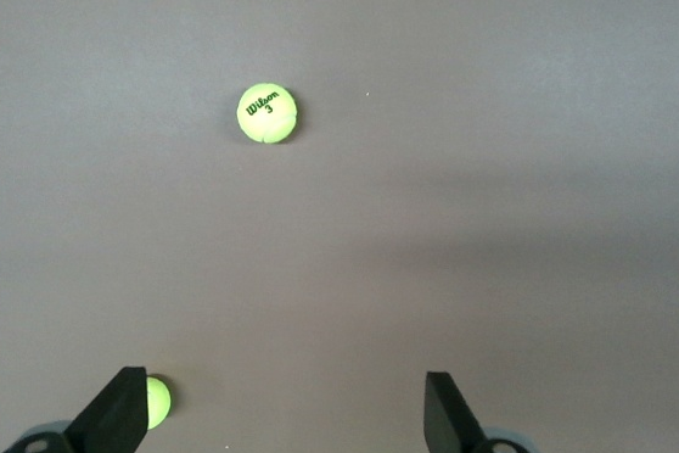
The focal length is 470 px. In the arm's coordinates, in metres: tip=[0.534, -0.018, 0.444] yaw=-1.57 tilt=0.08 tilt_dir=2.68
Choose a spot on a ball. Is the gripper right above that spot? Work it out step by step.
Ball: pixel (268, 107)
Where the gripper would land: (321, 212)
Offset right in the picture ≈ -0.054 m
Offset up in the picture ≈ 0.128 m
Picture right, in the arm's axes = (cos(yaw), sin(yaw)) = (cos(-1.57), sin(-1.57)) = (0.001, -1.000)
Picture up, in the arm's axes = (-sin(yaw), cos(yaw)) = (1.000, 0.001)
Move = offset right × picture right + offset up × picture up = -0.054 × (0.001, -1.000) + 0.128 × (1.000, 0.001) = (0.128, 0.054) m
Target = tip + move = (0.534, -0.018) + (0.128, 0.054) = (0.662, 0.036) m
Distance to move = √(0.128² + 0.054²) = 0.139 m
Lined up (within 0.02 m)? 0.139 ≥ 0.02, so no
